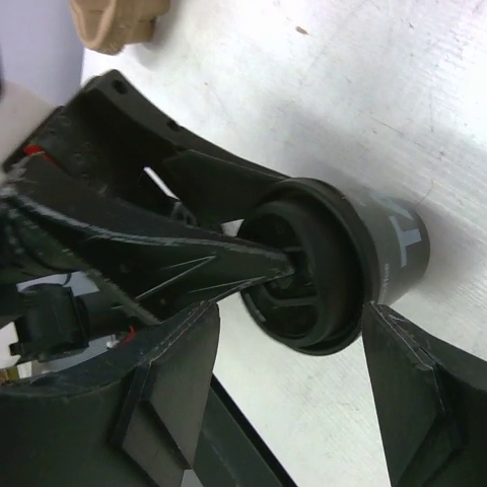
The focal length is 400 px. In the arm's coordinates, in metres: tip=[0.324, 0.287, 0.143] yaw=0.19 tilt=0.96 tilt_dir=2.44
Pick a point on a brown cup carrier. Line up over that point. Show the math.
Brown cup carrier: at (109, 24)
Going straight down, the gripper lands at: (326, 278)
Error right in the picture ≈ -0.296 m
Error up in the picture ≈ 0.179 m
Picture right, in the arm's axes = (cos(yaw), sin(yaw)) = (cos(0.19), sin(0.19)) = (0.982, 0.189)
Picture up, in the arm's axes = (-sin(yaw), cos(yaw)) = (-0.189, 0.982)
Move = error right × picture right + error up × picture up = -0.296 × (0.982, 0.189) + 0.179 × (-0.189, 0.982) = (-0.325, 0.120) m
Target = tip + move = (0.324, 0.287) + (-0.325, 0.120) = (-0.001, 0.407) m
Length of the move = √((-0.325)² + 0.120²) = 0.346 m
Lined up before moving (within 0.02 m)? 0.346 ≥ 0.02, so no
